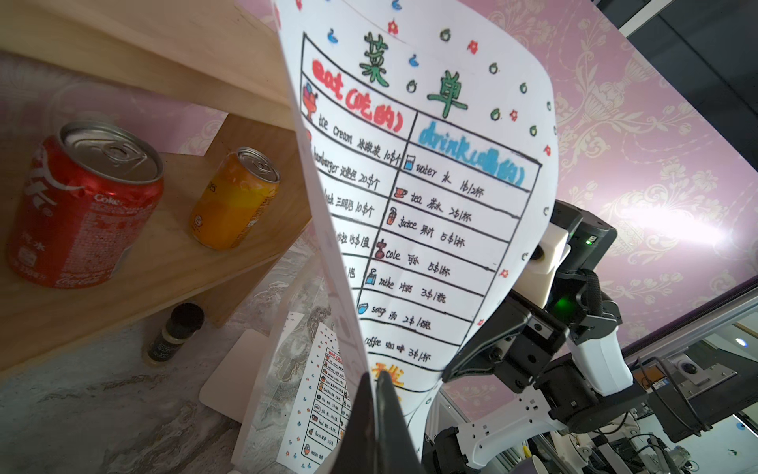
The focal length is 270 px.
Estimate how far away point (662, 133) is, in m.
0.626
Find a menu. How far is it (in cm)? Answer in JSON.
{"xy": [422, 96], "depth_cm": 12.7}
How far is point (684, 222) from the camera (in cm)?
64.5
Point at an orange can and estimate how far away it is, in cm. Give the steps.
Position in the image: (241, 191)
Edges: (203, 244), (264, 155)
Apparent span = √((264 − 203)² + (244 − 155)²) = 108 px
True span ≈ 12.2 cm
Depth = focal length × true span / apparent span = 270 × 12.2 / 108 = 30.5 cm
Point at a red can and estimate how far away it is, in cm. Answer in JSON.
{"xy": [93, 186], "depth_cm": 16.5}
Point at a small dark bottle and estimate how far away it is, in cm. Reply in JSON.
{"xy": [185, 321], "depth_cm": 36.6}
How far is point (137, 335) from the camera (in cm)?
40.4
